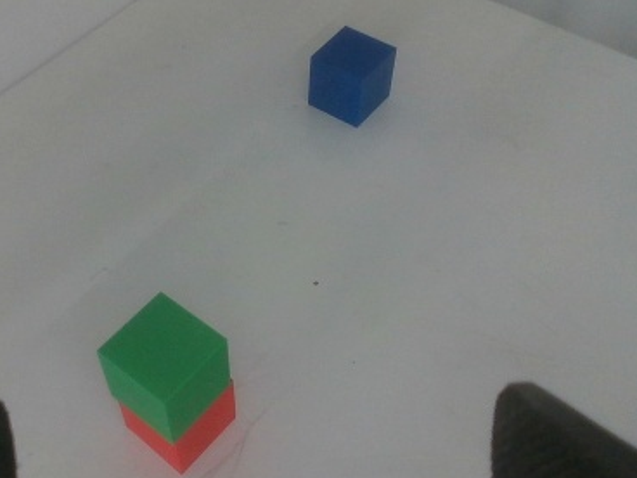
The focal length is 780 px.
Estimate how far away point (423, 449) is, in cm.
48.8
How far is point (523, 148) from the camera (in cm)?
63.6
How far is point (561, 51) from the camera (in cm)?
70.4
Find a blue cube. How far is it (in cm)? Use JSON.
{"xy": [352, 75], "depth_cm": 63.2}
